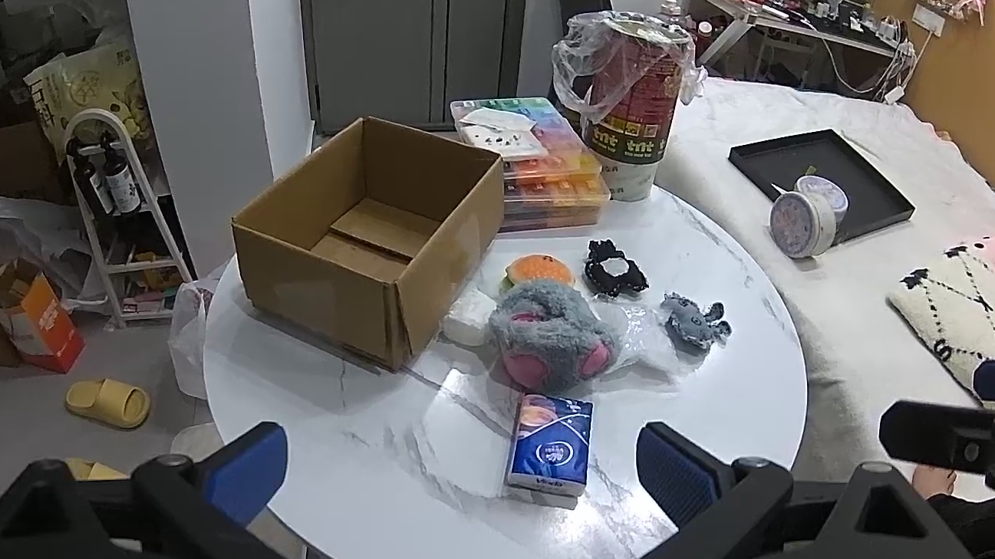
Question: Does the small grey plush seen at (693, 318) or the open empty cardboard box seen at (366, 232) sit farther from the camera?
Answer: The open empty cardboard box

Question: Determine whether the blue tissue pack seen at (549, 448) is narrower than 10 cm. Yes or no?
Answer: Yes

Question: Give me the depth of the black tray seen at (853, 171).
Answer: 122.6 cm

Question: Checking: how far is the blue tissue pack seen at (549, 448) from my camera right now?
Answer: 37.7 cm

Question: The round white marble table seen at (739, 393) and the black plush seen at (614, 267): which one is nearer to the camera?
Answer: The round white marble table

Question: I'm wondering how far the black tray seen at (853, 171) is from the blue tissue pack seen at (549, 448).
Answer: 135.7 cm

